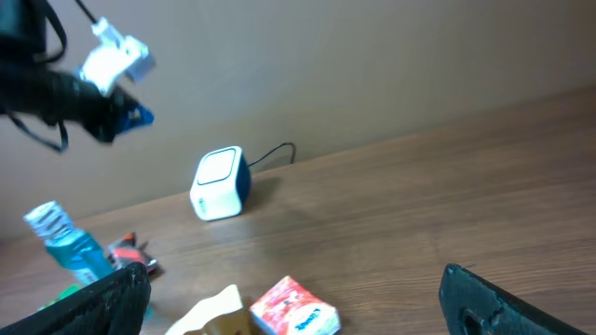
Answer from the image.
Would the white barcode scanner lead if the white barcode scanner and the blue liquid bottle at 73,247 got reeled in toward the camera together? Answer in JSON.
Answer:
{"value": "no"}
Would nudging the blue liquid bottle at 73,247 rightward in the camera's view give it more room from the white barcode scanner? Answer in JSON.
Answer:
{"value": "no"}
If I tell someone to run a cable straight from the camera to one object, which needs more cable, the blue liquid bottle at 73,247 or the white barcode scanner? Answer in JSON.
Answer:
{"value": "the white barcode scanner"}
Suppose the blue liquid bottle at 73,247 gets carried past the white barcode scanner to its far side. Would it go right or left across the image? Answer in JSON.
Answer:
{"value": "right"}
